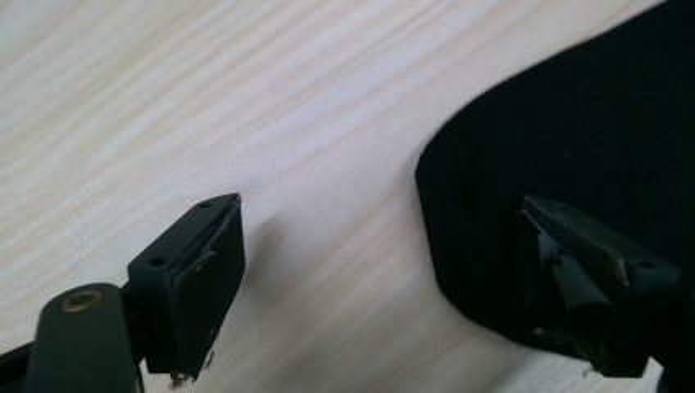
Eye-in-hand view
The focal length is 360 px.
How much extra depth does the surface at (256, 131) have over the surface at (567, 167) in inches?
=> The surface at (256, 131) is farther by 0.9 inches.
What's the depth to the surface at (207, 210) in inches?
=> Depth: 3.3 inches.
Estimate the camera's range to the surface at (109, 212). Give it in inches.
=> Looks like 4.5 inches.
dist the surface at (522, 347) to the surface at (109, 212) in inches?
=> ~5.2 inches
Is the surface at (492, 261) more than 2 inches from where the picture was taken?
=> Yes.
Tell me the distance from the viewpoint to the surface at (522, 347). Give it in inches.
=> Looks like 4.0 inches.
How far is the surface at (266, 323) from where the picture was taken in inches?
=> Estimated at 4.1 inches.
